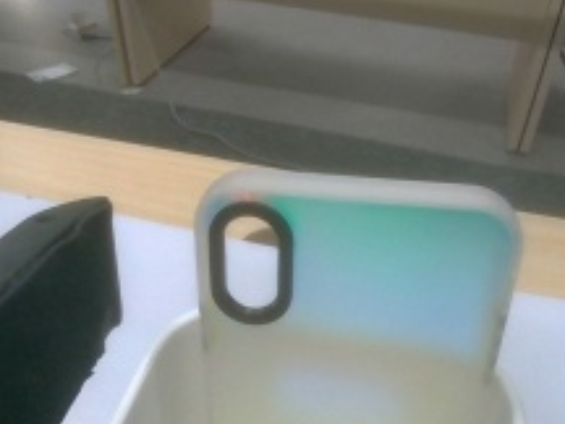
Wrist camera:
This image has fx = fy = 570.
The depth at point x=419, y=56 is 200 centimetres.
The depth of point x=380, y=82 is 184 centimetres.
Seen from the camera, point x=221, y=98 lies at a depth of 175 centimetres.
In the real scene, point x=380, y=82 and point x=419, y=56 are separated by 27 centimetres, point to point.
The camera sees point x=432, y=58 at a depth of 199 centimetres.
Looking at point x=221, y=304 and point x=328, y=150, the camera sits closer to point x=221, y=304.
In this image, the depth of point x=223, y=17 is roughly 224 centimetres.
